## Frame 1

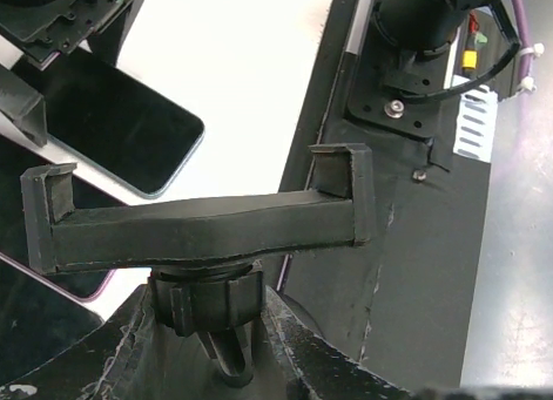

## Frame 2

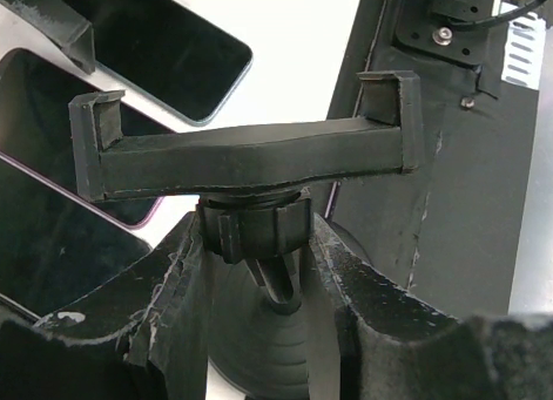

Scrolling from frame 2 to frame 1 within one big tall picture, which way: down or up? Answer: up
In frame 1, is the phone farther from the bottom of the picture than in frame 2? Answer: no
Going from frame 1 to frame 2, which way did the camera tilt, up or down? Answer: down
